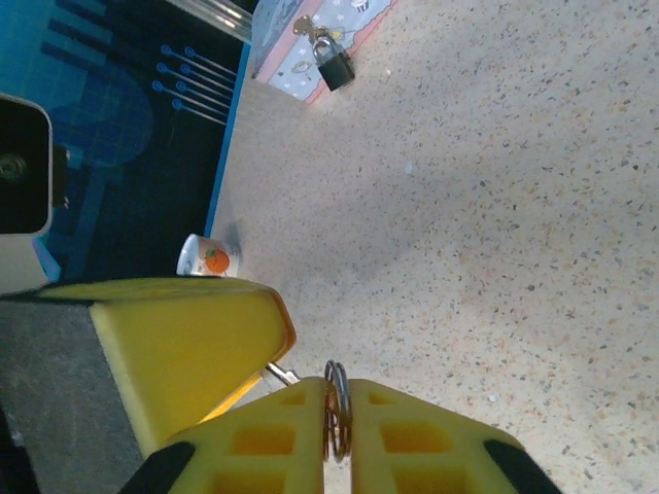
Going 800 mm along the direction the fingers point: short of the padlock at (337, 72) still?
No.
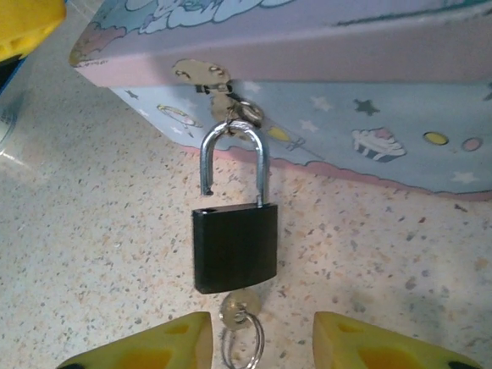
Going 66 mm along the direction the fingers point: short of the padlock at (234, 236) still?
No.
